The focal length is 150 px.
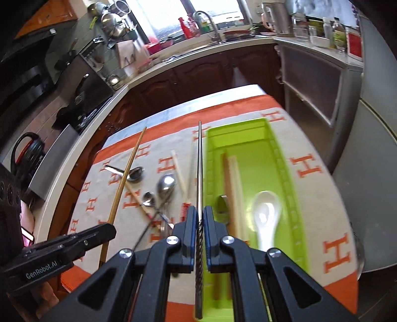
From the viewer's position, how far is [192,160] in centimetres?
30.8

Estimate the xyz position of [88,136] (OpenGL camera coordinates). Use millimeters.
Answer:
(-498, 154, -539)

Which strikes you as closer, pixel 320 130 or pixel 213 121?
pixel 213 121

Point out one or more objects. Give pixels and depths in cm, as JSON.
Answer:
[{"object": "white ceramic spoon", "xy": [265, 215], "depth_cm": 18.3}, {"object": "long green tray", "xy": [280, 158], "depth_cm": 19.9}, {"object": "metal spoon", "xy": [221, 206], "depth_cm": 20.8}]

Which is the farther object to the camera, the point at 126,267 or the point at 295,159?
the point at 295,159

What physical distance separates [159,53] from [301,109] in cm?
133.5

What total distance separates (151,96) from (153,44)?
71.3 centimetres

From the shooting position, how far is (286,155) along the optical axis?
0.770 feet

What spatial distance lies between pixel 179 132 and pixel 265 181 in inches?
10.08

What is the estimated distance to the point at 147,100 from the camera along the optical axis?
1.00 metres

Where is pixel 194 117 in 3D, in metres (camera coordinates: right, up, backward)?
(-0.011, 0.151, -0.411)

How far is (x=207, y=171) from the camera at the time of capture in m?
0.23

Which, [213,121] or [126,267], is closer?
[126,267]

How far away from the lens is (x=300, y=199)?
18.3 cm

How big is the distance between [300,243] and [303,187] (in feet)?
0.33

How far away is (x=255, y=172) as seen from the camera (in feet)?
0.78

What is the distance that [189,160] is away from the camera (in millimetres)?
311

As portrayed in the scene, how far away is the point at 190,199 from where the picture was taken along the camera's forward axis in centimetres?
25.4
